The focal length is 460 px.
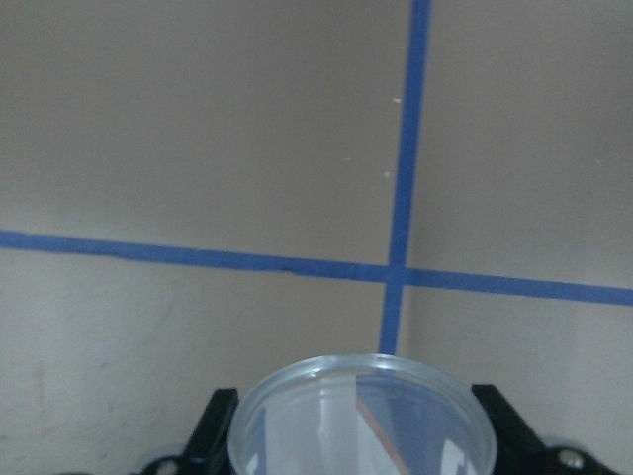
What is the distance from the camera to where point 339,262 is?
0.250m

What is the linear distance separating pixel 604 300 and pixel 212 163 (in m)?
0.229

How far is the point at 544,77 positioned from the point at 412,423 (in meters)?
0.189

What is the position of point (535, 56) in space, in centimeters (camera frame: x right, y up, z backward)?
(11.3, 9.4, -23.7)

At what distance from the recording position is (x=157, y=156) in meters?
0.240

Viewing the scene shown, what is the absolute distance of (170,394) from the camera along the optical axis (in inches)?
10.18

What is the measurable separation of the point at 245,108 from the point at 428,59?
97 millimetres

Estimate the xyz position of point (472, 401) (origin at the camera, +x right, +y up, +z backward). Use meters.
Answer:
(0.050, -0.052, -0.147)

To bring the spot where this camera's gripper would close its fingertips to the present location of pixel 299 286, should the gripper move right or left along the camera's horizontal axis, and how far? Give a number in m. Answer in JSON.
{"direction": "left", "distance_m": 0.022}

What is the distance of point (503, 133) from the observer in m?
0.242

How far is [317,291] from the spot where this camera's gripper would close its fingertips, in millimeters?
97

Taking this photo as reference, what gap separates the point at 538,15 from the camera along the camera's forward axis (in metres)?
0.234

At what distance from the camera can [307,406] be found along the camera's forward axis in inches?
6.19

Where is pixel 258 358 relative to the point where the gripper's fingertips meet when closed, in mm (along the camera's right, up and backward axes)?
(-45, -9, -96)

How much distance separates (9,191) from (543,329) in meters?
0.299

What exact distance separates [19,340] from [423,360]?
225 mm

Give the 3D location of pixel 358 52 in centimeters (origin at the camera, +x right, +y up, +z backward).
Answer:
(2.1, 9.5, -23.5)

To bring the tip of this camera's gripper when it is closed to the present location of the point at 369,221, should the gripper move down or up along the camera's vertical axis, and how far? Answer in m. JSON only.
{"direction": "up", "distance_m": 0.067}

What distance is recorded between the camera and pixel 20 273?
0.809ft

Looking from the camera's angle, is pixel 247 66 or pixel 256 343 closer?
pixel 247 66

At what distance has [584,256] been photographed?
0.830 ft

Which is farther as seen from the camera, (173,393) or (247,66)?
(173,393)

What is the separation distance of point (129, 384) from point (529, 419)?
230 mm

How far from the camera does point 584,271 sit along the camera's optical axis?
254 mm
